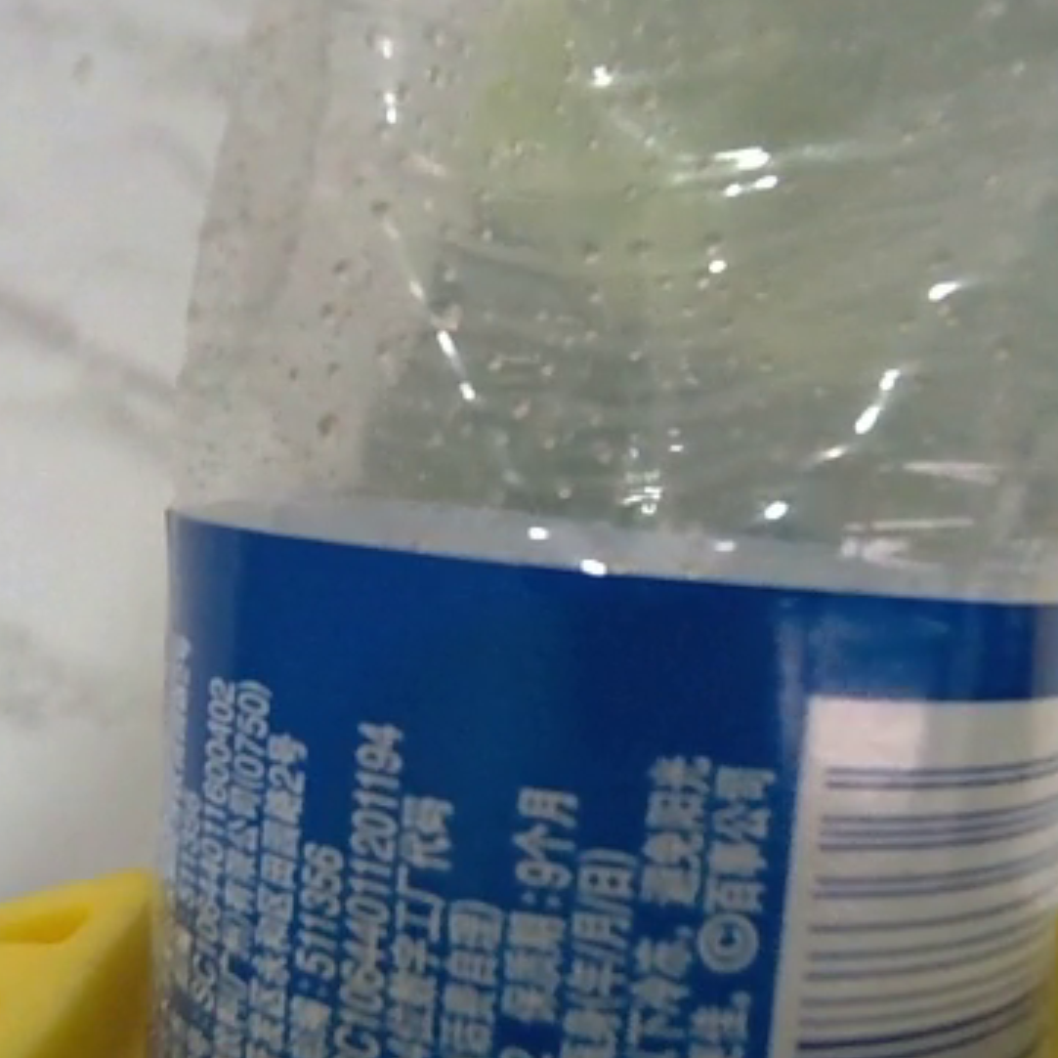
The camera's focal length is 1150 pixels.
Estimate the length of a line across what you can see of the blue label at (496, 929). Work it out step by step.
True size ≈ 4.9 cm
Edges: (167, 897), (1030, 981)
Size in the image = √((1030 − 167)² + (981 − 897)²) = 867 px
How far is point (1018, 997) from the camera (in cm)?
6.2
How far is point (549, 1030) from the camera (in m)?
0.054
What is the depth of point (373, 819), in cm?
5.7
